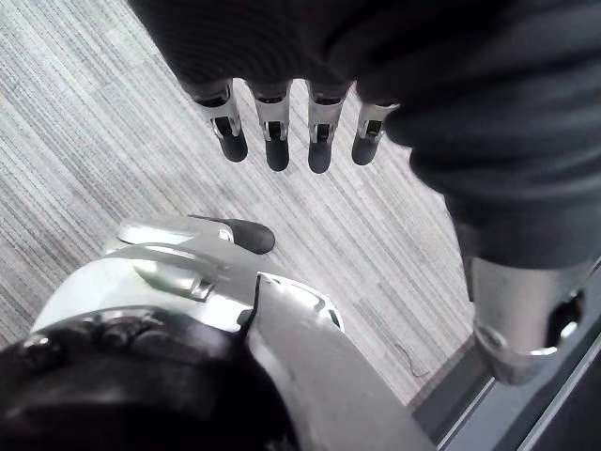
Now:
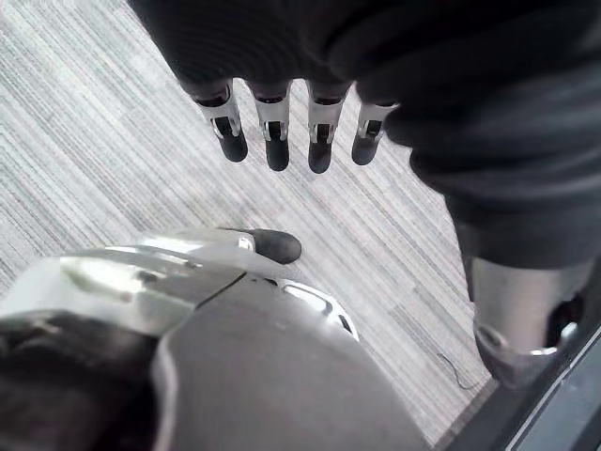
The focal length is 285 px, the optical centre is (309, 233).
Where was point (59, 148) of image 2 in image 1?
[24, 120]
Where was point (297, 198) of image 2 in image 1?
[273, 191]
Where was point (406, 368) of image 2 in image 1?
[366, 357]
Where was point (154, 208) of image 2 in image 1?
[125, 190]
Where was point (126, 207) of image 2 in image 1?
[94, 187]
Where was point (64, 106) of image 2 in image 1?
[31, 76]
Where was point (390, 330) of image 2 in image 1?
[354, 321]
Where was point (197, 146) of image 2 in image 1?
[174, 129]
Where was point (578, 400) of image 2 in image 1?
[515, 390]
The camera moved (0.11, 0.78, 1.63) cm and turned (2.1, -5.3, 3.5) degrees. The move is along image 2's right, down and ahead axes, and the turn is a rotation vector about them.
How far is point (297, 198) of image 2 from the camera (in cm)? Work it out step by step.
Match in image 1: (273, 191)
Lens distortion: small
Corrected for the turn = (273, 191) rotated by (-2.1, 5.3, -3.5) degrees = (297, 203)
Disparity in y = 203 - 198 = 5 px, too small to triangulate
Estimated depth ≈ 56.0 cm
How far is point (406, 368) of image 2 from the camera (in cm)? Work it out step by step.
Match in image 1: (366, 357)
Lens distortion: small
Corrected for the turn = (366, 357) rotated by (-2.1, 5.3, -3.5) degrees = (403, 368)
Disparity in x = 403 - 406 = -3 px, too small to triangulate
Estimated depth ≈ 56.4 cm
